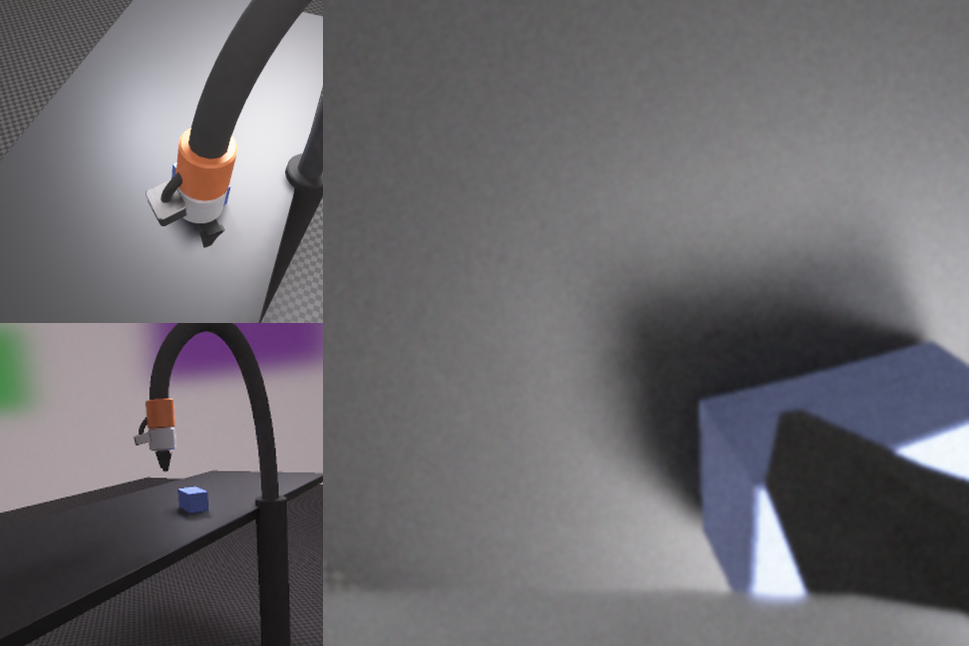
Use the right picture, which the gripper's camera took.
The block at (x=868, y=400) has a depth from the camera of 9.6 in.
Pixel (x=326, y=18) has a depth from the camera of 7.1 in.
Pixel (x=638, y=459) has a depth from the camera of 10.3 in.
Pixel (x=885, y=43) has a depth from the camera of 9.0 in.
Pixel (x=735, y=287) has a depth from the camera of 9.7 in.
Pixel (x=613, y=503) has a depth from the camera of 10.5 in.
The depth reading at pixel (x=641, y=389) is 9.9 in.
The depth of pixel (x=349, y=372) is 8.8 in.
